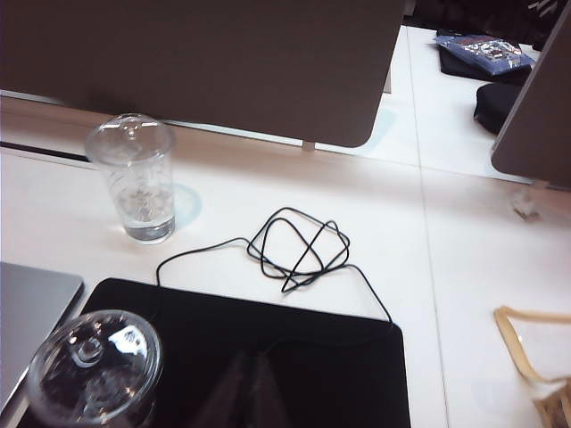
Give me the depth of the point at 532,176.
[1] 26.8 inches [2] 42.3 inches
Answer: [1] 26.8 inches
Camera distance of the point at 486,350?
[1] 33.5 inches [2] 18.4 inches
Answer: [2] 18.4 inches
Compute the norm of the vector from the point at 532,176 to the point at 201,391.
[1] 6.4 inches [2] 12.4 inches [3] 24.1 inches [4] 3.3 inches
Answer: [3] 24.1 inches
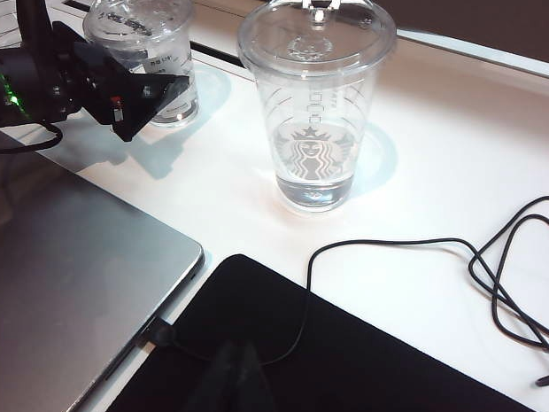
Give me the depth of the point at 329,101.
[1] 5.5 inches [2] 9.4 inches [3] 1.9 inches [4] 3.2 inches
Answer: [2] 9.4 inches
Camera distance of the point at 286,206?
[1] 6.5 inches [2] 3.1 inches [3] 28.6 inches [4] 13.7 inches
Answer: [4] 13.7 inches
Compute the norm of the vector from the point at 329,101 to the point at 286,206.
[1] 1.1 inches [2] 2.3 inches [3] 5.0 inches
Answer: [3] 5.0 inches
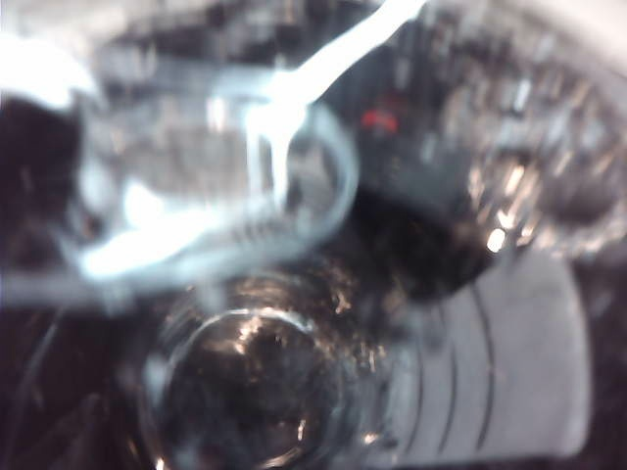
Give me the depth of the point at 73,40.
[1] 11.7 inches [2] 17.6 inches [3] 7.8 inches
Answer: [3] 7.8 inches
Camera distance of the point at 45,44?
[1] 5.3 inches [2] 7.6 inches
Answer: [2] 7.6 inches
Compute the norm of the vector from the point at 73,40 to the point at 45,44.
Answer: 0.5 inches
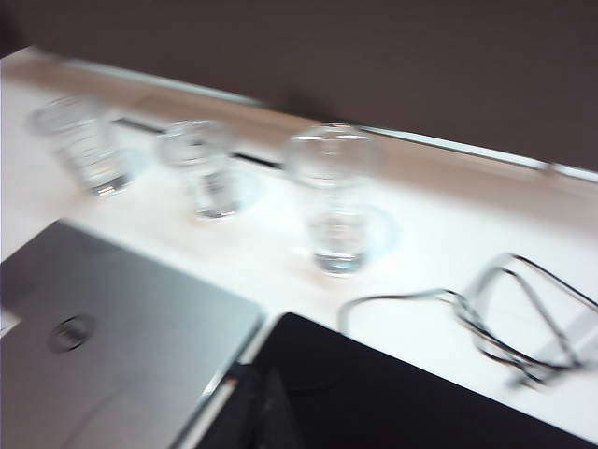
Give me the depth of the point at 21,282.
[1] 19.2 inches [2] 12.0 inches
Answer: [1] 19.2 inches
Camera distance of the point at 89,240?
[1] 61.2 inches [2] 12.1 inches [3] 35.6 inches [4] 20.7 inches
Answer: [4] 20.7 inches
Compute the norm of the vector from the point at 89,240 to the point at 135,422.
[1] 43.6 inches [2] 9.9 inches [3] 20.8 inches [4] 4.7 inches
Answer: [2] 9.9 inches
